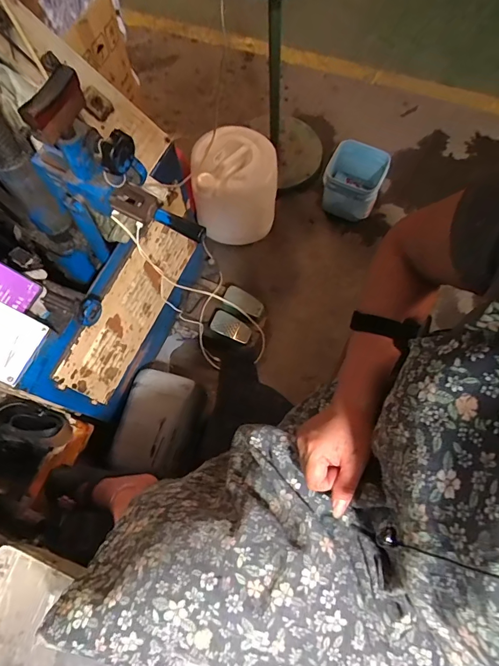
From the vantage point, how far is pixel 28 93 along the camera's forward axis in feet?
2.336

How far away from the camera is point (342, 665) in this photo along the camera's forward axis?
0.400m

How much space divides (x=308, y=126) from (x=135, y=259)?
1.256m

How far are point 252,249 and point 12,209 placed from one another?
34.66 inches

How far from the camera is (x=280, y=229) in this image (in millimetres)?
1545

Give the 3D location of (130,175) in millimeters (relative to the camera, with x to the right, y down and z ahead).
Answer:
(-196, -261, 652)

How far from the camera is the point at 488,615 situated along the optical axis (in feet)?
0.812

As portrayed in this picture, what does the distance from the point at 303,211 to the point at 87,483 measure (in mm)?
1216

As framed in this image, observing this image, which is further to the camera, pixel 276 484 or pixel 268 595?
pixel 276 484

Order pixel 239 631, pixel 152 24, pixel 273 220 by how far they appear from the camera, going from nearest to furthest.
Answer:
1. pixel 239 631
2. pixel 273 220
3. pixel 152 24

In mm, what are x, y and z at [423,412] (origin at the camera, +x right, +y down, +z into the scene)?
(135, 62, 306)

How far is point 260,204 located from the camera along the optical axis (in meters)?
1.405

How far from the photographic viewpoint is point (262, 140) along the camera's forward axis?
1.372 m

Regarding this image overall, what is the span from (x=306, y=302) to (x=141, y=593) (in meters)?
1.302

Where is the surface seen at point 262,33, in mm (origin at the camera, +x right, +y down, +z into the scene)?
(63, -1433, 1883)

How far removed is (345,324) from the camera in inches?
57.73

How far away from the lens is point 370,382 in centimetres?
46.3

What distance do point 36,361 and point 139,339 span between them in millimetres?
398

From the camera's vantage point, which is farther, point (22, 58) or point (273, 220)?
point (273, 220)

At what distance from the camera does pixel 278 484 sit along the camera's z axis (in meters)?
0.480

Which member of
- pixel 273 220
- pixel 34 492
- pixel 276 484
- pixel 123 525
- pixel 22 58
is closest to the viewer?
pixel 276 484

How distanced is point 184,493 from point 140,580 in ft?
0.470

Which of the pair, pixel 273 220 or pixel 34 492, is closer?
pixel 34 492
